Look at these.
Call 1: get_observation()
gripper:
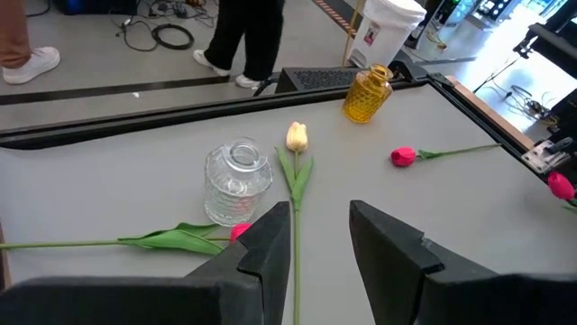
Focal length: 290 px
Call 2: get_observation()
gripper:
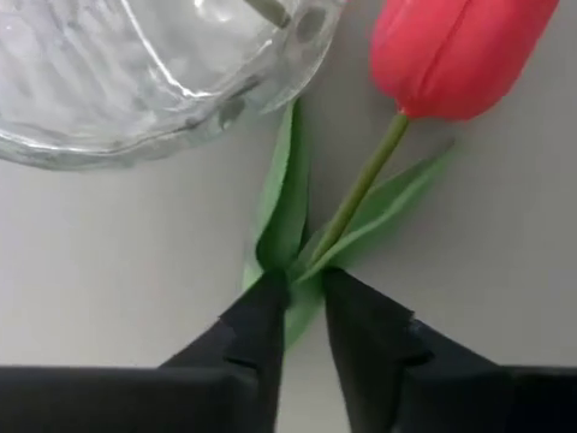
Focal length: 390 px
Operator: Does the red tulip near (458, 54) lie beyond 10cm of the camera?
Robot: no
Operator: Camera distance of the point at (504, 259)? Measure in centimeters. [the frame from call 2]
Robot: approximately 10.6cm
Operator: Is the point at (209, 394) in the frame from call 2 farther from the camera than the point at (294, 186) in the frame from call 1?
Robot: no
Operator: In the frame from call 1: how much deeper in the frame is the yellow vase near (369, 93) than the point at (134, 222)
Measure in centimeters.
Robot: approximately 21.0cm
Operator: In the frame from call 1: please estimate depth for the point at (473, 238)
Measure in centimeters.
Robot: approximately 45.1cm
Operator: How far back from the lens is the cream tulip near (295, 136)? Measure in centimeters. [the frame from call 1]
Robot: approximately 44.2cm
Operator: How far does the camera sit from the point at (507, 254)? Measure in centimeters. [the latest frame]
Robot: approximately 10.6cm
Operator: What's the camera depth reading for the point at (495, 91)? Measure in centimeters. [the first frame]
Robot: approximately 329.8cm
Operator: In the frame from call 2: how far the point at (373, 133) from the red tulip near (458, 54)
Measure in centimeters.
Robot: approximately 2.7cm
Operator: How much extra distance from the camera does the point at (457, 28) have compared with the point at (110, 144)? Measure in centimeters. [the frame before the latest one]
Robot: approximately 399.7cm
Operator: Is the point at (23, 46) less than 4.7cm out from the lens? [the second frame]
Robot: no
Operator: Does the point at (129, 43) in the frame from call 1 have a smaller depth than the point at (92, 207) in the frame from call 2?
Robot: no
